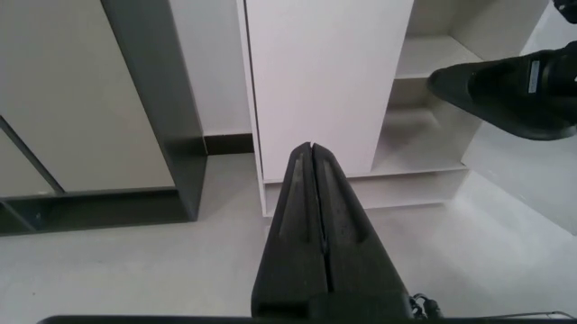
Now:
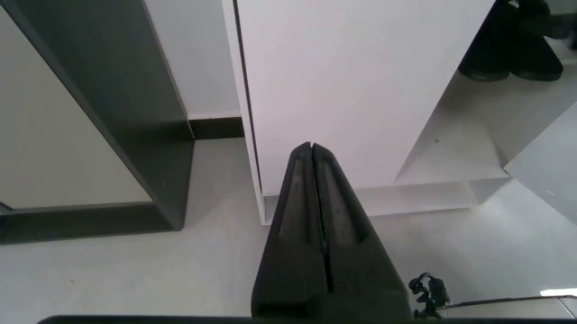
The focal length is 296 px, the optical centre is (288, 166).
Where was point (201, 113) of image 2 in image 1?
[215, 130]
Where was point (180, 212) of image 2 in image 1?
[195, 208]
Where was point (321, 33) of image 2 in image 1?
[301, 45]
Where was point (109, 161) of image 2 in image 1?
[147, 147]
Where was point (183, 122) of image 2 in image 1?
[199, 138]
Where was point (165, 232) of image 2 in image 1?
[183, 223]
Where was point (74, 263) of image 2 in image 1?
[103, 248]
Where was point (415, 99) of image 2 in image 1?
[374, 95]
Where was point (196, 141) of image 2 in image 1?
[209, 156]
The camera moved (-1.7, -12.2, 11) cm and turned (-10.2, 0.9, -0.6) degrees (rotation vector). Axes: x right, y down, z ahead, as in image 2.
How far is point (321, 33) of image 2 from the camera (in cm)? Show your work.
Match in image 1: (301, 45)
Lens distortion: small
Corrected for the turn = (301, 45) rotated by (10.2, -0.9, 0.6) degrees = (299, -22)
Shift in y = -22 - 33 = -55 px
Pixels from centre = -22 - 166 = -188 px
Depth = (focal length * move down - pixels from centre * move ahead) / shift = (296 * (-12.2) - (-188) * 11) / (-55) = (-3611.2 - (-2068)) / (-55) = -1543.2 / (-55) = 28.1 cm
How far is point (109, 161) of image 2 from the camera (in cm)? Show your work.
Match in image 1: (147, 147)
Lens distortion: small
Corrected for the turn = (147, 147) rotated by (10.2, -0.9, 0.6) degrees = (138, 91)
Shift in y = 91 - 161 = -70 px
Pixels from centre = 91 - 166 = -75 px
Depth = (focal length * move down - pixels from centre * move ahead) / shift = (296 * (-12.2) - (-75) * 11) / (-70) = (-3611.2 - (-825)) / (-70) = -2786.2 / (-70) = 39.8 cm
